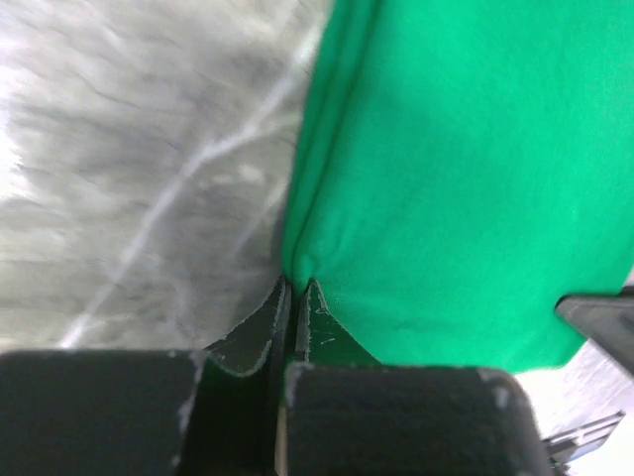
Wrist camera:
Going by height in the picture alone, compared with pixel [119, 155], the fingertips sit lower.
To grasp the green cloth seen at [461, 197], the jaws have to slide right.
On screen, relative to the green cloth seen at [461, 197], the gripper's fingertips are lower.
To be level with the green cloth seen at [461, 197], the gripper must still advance 0.042 m.
